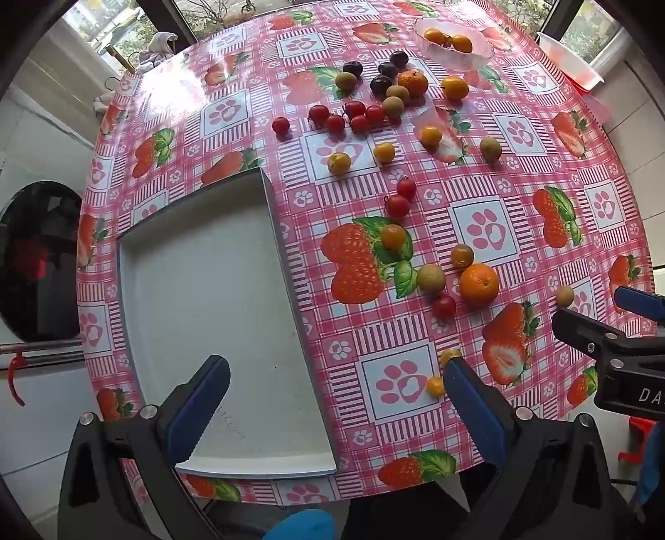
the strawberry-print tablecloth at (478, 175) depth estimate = 23.4 centimetres.
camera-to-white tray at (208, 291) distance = 24.2 centimetres.
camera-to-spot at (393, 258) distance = 23.4 centimetres.
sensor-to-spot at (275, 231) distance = 22.1 centimetres.
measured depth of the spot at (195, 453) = 22.8 centimetres.
